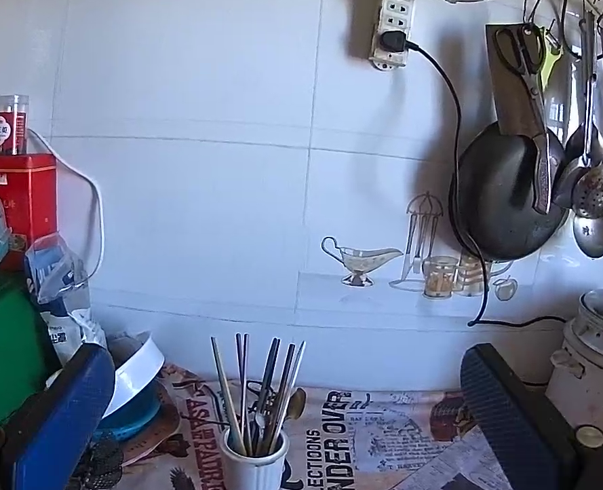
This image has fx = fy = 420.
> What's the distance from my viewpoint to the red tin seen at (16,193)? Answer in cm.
53.6 centimeters from the camera.
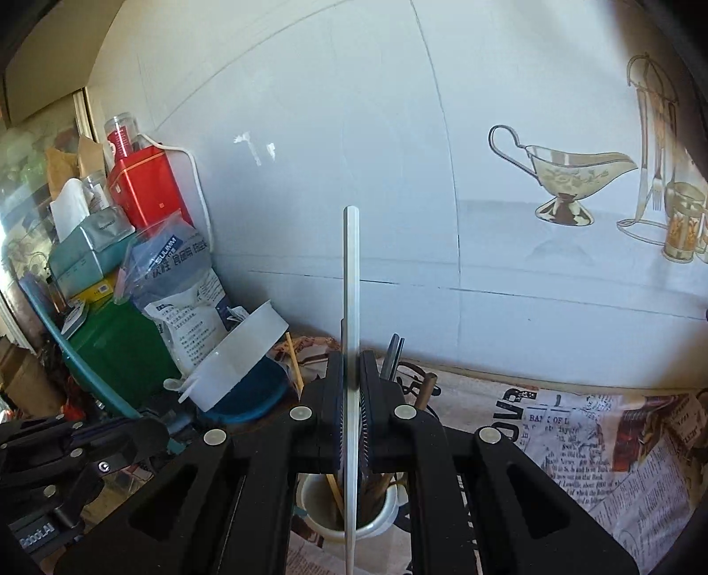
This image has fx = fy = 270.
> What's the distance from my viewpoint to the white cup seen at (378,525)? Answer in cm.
16.5 centimeters from the camera.
